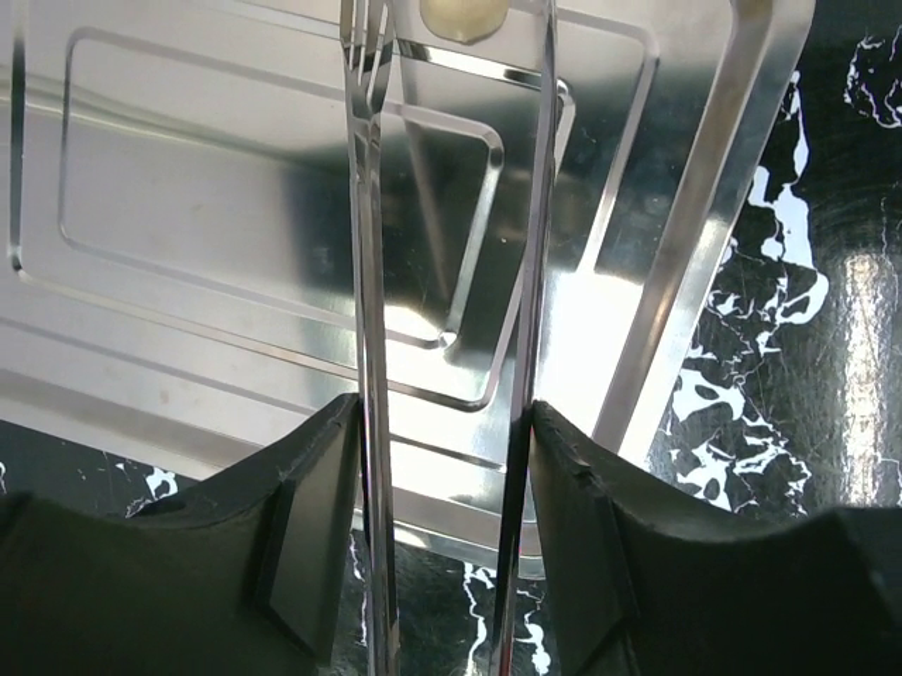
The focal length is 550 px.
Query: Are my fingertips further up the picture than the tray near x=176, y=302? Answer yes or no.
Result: no
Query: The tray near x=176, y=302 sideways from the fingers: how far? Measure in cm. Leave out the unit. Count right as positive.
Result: -11.8
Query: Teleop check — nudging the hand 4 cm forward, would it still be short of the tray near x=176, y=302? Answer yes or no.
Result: yes
